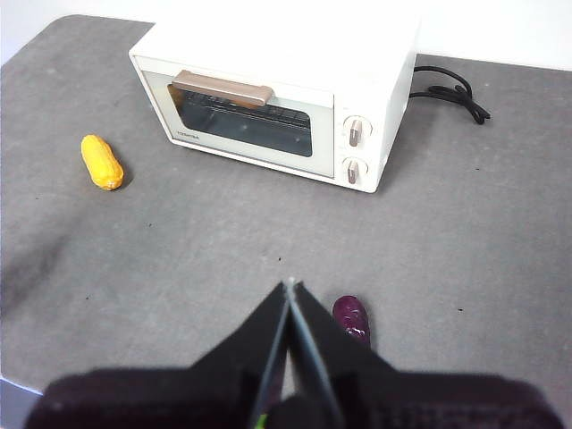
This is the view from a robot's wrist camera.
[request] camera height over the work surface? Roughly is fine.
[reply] roughly 513 millimeters
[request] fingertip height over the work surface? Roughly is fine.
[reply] roughly 388 millimeters
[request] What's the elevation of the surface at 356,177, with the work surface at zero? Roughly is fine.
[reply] roughly 64 millimeters
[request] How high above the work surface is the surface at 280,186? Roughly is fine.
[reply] roughly 0 millimeters
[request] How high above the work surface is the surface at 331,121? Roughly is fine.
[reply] roughly 148 millimeters
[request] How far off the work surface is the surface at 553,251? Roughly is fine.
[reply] roughly 0 millimeters
